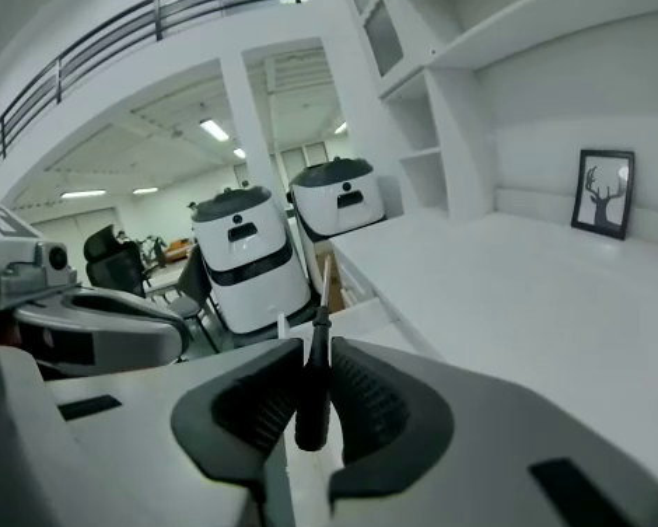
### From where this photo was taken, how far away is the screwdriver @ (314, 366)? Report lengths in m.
Roughly 0.108 metres

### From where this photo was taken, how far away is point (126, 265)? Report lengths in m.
Roughly 0.983 metres

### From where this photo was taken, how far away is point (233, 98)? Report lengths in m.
Roughly 1.458 metres

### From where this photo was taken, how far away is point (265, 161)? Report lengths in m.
Roughly 1.726 metres

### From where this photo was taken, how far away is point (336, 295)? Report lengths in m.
Roughly 1.115 metres

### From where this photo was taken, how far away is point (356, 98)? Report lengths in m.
Roughly 1.373 metres

